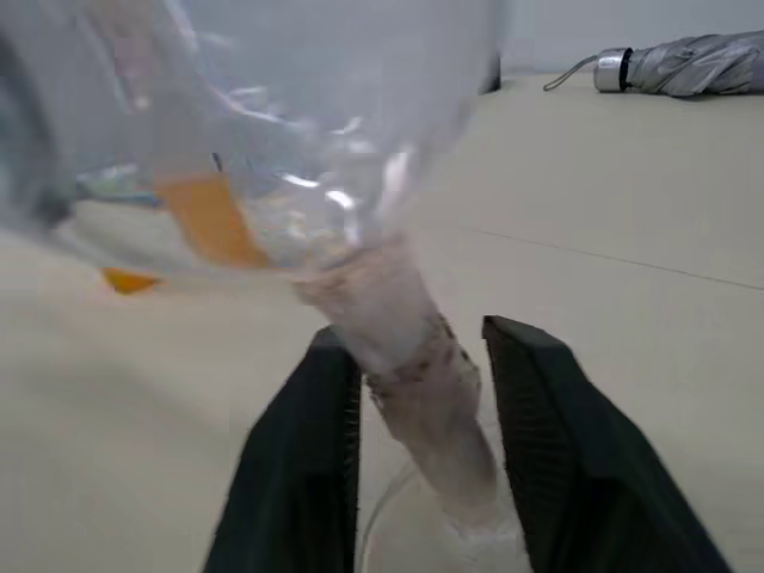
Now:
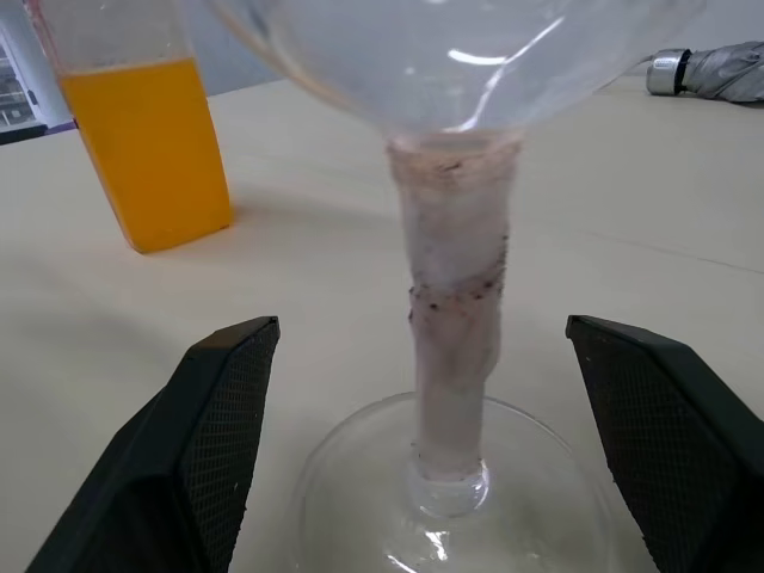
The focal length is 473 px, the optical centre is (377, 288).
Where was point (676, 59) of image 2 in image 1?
[618, 58]
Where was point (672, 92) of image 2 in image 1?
[619, 89]
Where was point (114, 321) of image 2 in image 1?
[101, 364]
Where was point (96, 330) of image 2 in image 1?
[85, 374]
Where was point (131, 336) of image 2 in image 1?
[118, 377]
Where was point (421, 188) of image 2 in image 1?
moved
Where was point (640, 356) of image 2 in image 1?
on the gripper
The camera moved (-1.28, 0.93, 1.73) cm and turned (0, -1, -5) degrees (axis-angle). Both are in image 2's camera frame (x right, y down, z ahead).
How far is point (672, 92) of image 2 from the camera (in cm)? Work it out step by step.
Same point in image 1: (619, 89)
Lens distortion: small
With the camera's turn undone = (619, 89) rotated by (0, 1, 5) degrees = (646, 110)
Shift in x = 646 − 672 = -26 px
Pixels from centre = 646 − 377 = 269 px
Depth = (focal length × move right − pixels from centre × move ahead) ÷ shift = (473 × (-1.28) − 269 × 1.73) ÷ (-26) = (-605.44 − 465.37) ÷ (-26) = -1070.81 ÷ (-26) = 41.2 cm
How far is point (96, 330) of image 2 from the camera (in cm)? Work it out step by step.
Same point in image 1: (85, 374)
Lens distortion: small
With the camera's turn undone = (85, 374) rotated by (0, 1, 5) degrees = (90, 348)
Shift in y = 348 − 330 = 18 px
Pixels from centre = 348 − 288 = 60 px
Depth = (focal length × move down − pixels from centre × move ahead) ÷ shift = (473 × 0.93 − 60 × 1.73) ÷ 18 = (439.89 − 103.8) ÷ 18 = 336.09 ÷ 18 = 18.7 cm
